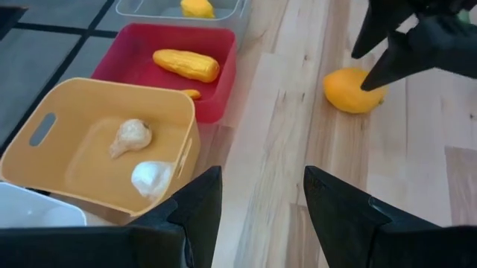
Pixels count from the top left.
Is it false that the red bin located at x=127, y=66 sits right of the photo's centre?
yes
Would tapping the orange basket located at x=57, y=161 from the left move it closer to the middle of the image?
yes
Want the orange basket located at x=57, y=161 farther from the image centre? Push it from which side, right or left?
right
